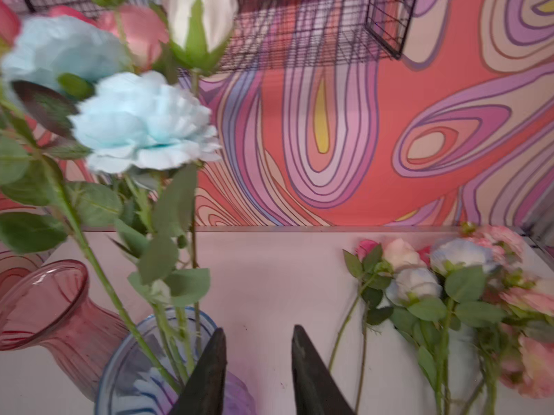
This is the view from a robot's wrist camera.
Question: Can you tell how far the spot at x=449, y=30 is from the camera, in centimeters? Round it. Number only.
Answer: 38

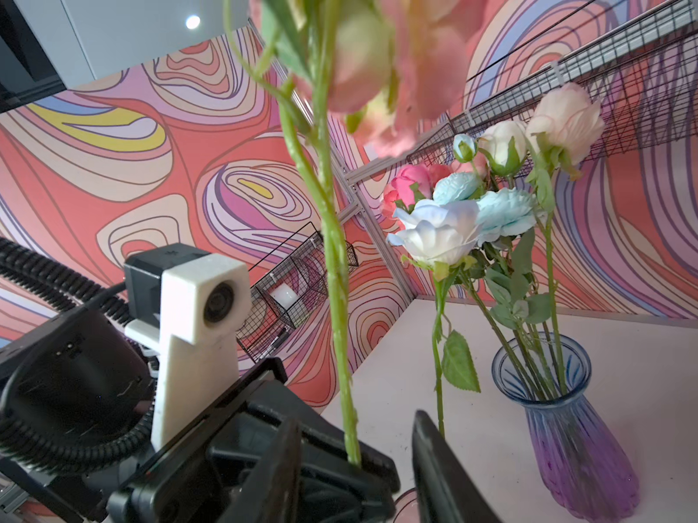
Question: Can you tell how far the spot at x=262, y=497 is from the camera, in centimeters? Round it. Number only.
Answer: 6

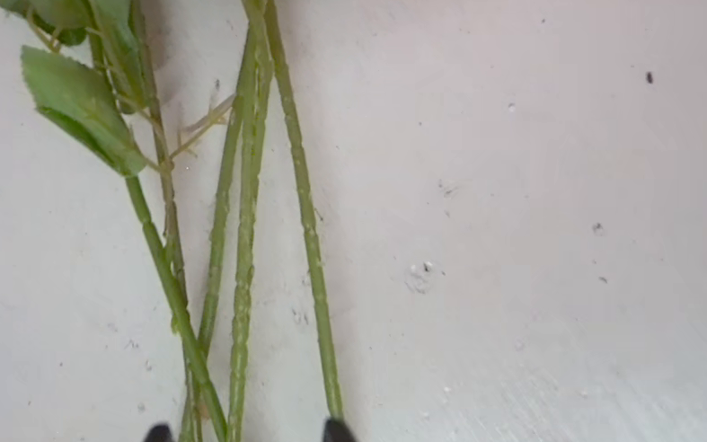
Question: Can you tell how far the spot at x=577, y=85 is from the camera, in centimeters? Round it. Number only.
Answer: 21

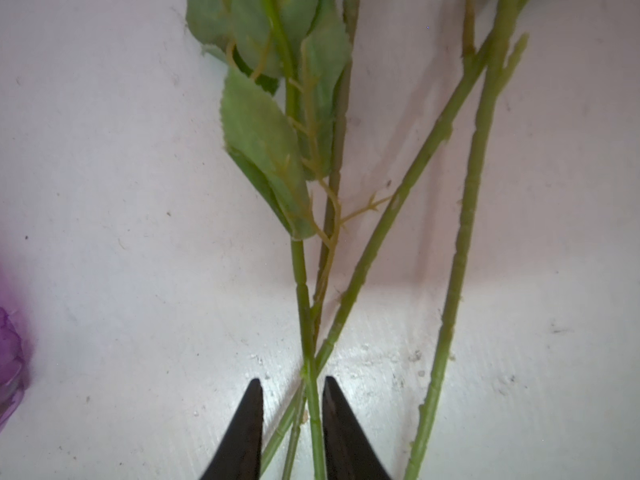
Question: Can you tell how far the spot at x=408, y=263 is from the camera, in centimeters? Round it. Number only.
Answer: 13

